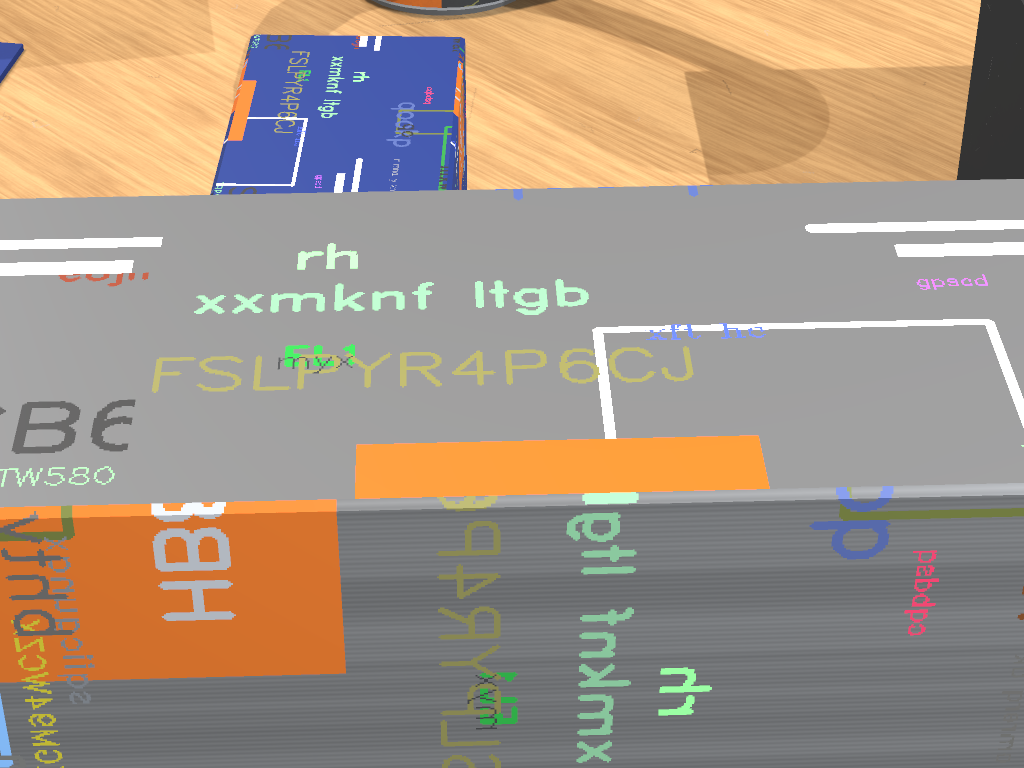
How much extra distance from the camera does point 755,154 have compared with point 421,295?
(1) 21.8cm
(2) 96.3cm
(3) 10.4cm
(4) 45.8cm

(4) 45.8cm

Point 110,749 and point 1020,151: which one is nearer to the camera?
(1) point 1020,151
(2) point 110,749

(2) point 110,749

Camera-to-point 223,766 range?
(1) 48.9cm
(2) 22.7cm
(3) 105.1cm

(2) 22.7cm

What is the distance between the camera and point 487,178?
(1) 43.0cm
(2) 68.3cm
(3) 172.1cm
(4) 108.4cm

(2) 68.3cm

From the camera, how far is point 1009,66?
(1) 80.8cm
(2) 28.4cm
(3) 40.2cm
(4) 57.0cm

(4) 57.0cm

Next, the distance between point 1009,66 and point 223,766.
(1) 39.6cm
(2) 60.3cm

(1) 39.6cm

